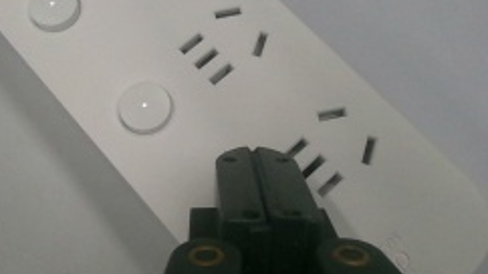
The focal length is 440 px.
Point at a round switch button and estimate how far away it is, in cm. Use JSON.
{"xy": [144, 105], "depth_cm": 12.0}
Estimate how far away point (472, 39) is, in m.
0.16
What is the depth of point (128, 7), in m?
0.13
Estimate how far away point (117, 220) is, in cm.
14.4
